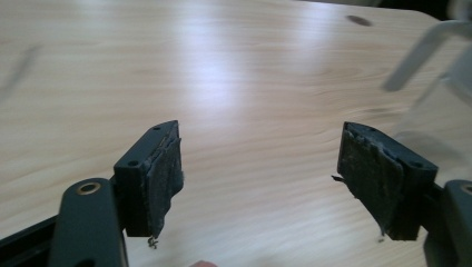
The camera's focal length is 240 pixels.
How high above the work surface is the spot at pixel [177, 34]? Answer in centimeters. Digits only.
0.0
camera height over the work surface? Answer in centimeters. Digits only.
13.1
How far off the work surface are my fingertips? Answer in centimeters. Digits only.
5.3
